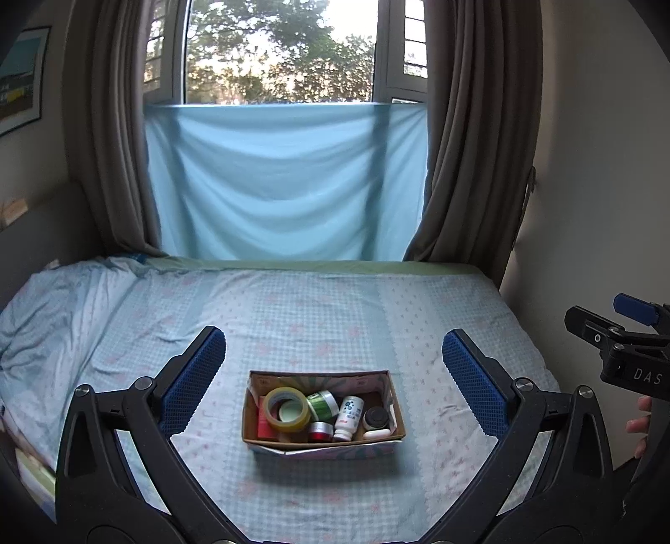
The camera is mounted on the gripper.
* **range offset the point at (330, 246) behind the point at (275, 271):** 0.289 metres
* **the open cardboard box at (324, 445) depth value:** 0.382 metres
* **the point at (498, 391) camera range:** 0.064 metres
* **measured depth of the point at (358, 40):** 0.792 metres
* **est. distance the point at (498, 391) to the open cardboard box at (324, 445):** 0.448 metres
* **camera-to-point at (285, 233) distance:** 1.202 metres
* **camera range to the point at (259, 119):** 0.923 metres
* **lens-to-point at (414, 101) distance:** 0.903 metres
